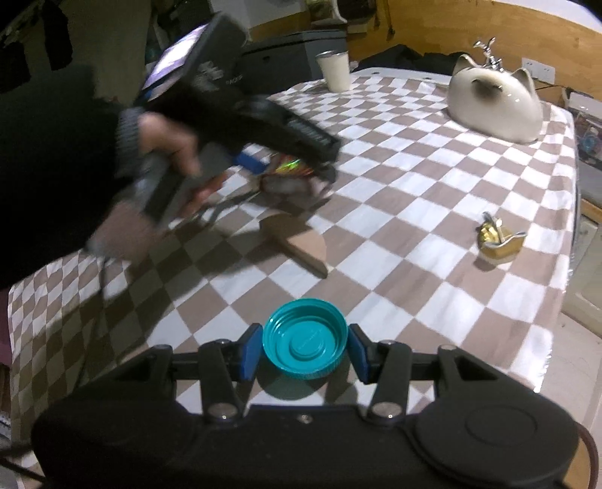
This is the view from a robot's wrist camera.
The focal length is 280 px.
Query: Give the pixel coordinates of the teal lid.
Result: <304, 344>
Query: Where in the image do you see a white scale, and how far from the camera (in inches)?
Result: No white scale in this image
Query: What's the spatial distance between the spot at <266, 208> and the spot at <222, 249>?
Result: 2.6 inches
